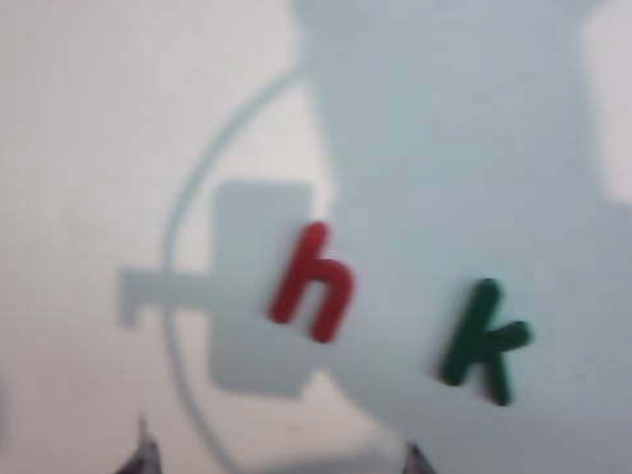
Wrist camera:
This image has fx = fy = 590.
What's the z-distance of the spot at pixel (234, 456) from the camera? 19.0 cm.
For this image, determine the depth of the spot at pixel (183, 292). 18.4 cm.
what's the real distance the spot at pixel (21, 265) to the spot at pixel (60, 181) 3.2 cm.
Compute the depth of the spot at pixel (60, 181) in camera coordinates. 18.6 cm.
